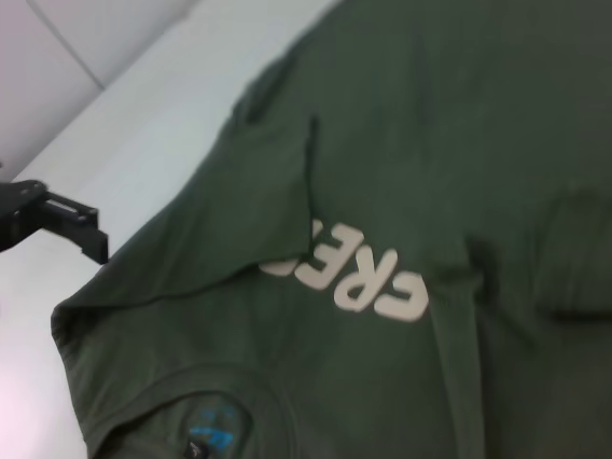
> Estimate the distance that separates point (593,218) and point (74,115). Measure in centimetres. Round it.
Just about 77 centimetres.
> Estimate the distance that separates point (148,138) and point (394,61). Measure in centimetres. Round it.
Just about 31 centimetres.
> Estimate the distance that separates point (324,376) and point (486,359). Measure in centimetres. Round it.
Just about 10 centimetres.
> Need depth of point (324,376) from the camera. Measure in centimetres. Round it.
Depth: 40 centimetres.
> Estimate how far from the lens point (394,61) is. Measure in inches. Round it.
Depth: 24 inches.
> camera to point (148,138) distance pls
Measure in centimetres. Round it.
The camera is 76 centimetres from point (148,138).
